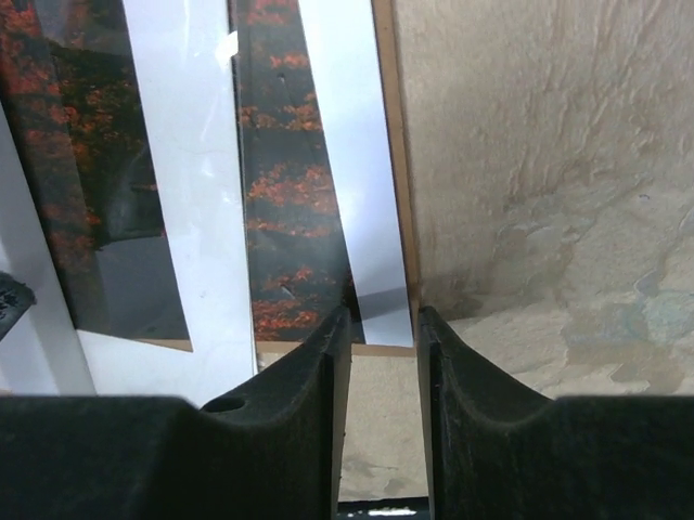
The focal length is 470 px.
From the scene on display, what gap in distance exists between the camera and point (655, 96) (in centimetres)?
10.0

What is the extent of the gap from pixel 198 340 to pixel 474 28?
0.451 feet

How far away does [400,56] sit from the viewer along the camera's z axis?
4.25 inches

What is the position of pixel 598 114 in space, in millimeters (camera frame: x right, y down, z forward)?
(58, -34, 105)

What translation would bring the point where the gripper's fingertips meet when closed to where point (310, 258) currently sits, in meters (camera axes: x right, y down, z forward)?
(-0.022, -0.018, -0.004)

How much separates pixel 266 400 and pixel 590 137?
0.307ft

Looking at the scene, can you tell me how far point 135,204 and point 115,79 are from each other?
0.120ft

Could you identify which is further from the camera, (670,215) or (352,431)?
(352,431)

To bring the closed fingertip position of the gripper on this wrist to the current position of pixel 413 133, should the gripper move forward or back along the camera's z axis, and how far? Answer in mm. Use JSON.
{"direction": "back", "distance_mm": 31}

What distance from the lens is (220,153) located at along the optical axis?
0.431ft

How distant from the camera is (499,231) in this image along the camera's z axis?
5.03 inches

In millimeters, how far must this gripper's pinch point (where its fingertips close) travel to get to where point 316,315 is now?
24

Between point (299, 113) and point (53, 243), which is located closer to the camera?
point (299, 113)

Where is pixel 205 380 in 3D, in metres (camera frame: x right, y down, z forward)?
(-0.056, 0.048, 0.190)

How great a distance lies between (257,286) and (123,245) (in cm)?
4.5

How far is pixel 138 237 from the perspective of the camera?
6.08 inches

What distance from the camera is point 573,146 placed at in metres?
0.11

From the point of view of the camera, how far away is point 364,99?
0.11 metres

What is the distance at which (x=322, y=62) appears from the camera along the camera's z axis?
112 mm

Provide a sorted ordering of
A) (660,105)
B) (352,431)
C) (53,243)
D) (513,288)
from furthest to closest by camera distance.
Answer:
(352,431)
(53,243)
(513,288)
(660,105)

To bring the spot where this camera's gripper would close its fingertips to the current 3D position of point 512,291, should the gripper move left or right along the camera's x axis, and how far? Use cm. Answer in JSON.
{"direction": "right", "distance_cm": 3.8}

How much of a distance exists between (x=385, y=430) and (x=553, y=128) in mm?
133

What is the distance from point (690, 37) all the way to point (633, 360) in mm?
96

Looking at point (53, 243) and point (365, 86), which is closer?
point (365, 86)

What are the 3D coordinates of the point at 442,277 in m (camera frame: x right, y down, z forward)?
(0.029, 0.005, 0.141)

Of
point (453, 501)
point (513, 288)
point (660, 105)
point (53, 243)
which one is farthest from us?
point (53, 243)

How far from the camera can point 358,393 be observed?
0.587 feet
